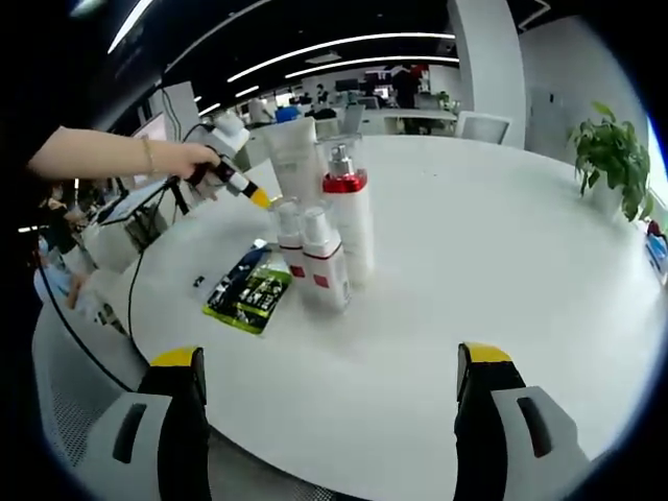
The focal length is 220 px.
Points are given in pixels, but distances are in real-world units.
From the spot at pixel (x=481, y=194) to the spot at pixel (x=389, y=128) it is 220.3cm.
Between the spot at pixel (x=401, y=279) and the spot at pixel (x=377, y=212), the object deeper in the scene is the spot at pixel (x=377, y=212).
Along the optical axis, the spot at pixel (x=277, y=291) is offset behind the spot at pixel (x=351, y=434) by 14.0cm.
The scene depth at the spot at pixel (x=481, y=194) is 38.6cm.
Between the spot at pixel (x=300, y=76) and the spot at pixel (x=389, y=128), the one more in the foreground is the spot at pixel (x=389, y=128).
